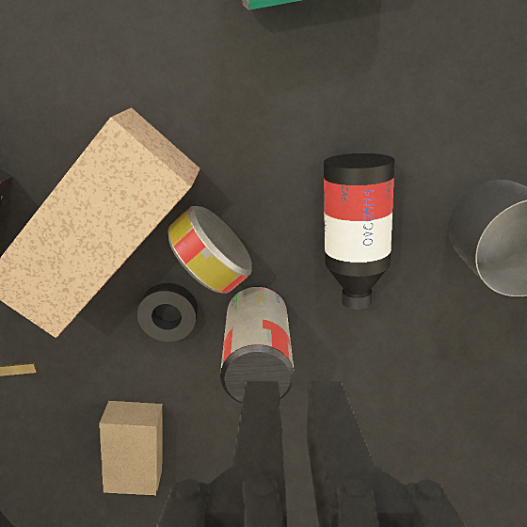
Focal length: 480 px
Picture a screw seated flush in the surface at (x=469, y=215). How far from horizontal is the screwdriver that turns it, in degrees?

2 deg

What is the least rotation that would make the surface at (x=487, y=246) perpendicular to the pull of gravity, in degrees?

0 deg

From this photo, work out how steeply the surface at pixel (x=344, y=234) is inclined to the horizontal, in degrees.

33 deg

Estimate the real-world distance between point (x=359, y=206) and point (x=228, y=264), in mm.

126 millimetres

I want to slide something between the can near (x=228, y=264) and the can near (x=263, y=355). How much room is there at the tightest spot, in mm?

24 millimetres

